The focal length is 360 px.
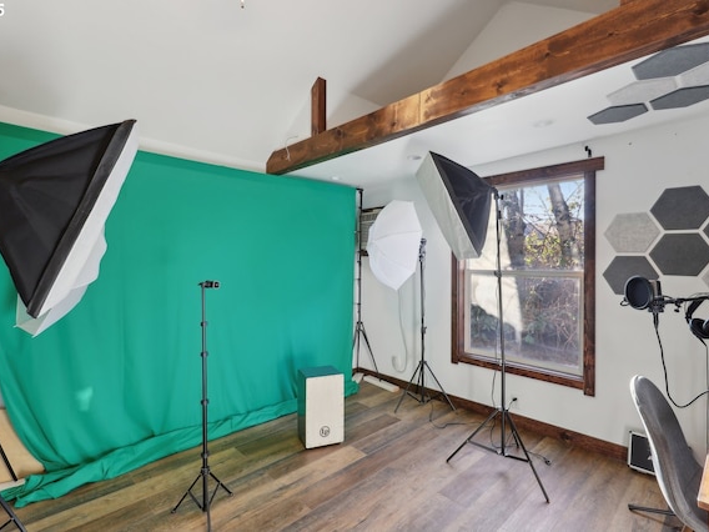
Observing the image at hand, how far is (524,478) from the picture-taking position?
242 centimetres

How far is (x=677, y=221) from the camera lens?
7.93 ft

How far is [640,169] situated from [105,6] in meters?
3.59

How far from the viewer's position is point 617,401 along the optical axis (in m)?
2.65

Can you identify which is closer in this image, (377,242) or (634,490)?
(634,490)

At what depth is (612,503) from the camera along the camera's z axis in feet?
7.14

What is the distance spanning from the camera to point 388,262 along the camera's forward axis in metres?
3.30

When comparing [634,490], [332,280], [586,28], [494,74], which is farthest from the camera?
[332,280]

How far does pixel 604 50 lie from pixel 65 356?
3.51 m

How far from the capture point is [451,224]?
2.27m

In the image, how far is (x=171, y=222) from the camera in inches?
111

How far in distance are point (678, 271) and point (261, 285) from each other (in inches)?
126

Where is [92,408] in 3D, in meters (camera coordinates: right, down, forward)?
(-1.85, 1.01, 2.48)

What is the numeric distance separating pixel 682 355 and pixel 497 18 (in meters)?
2.92

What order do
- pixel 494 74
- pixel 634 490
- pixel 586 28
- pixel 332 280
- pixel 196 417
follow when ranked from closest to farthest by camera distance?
pixel 586 28
pixel 494 74
pixel 634 490
pixel 196 417
pixel 332 280

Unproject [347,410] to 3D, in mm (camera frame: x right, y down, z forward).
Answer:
(-72, 1421, 3509)

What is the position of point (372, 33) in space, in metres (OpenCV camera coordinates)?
(0.14, -1.87, 2.87)

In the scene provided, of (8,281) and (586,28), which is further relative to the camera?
(8,281)

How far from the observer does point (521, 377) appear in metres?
3.15

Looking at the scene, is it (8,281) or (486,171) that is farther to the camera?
(486,171)

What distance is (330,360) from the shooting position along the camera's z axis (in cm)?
393

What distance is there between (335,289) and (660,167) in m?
2.91

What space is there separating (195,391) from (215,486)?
862mm
